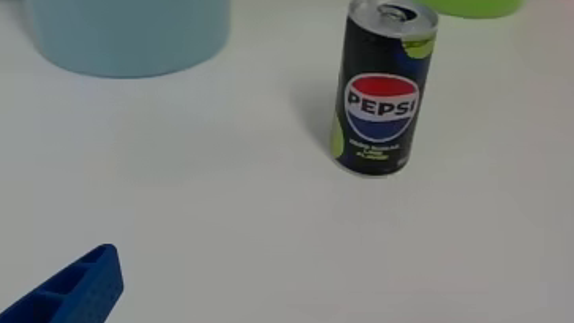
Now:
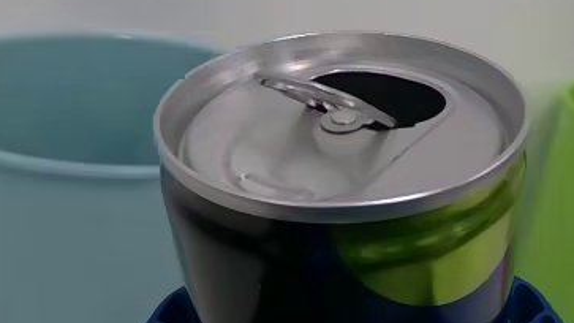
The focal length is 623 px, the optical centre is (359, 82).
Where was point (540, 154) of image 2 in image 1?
out of view
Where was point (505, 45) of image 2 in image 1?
out of view
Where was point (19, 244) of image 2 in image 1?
out of view
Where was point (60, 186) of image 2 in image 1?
out of view
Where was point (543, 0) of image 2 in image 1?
out of view
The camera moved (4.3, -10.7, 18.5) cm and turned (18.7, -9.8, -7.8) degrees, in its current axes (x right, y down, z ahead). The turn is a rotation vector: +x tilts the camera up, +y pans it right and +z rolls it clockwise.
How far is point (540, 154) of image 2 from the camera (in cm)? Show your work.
In image 1: out of view, so can't triangulate
Depth by eye ≈ 43.6 cm
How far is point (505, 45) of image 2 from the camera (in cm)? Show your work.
In image 1: out of view, so can't triangulate
Depth by eye ≈ 40.4 cm
